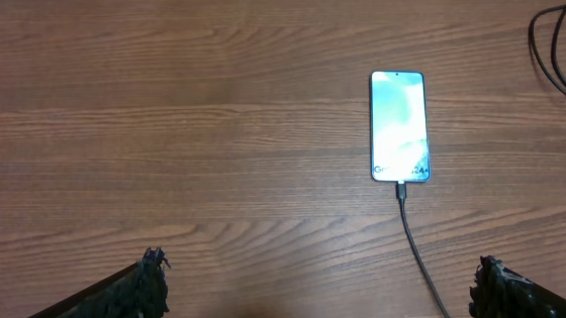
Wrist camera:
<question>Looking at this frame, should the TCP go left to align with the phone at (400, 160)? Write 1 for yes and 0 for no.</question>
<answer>0</answer>
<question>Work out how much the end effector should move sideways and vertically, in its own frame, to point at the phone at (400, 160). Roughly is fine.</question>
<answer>right: 0.10 meters; down: 0.12 meters</answer>
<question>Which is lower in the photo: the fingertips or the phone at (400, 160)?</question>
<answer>the fingertips</answer>
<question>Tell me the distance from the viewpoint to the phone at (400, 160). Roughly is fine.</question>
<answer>0.43 meters</answer>
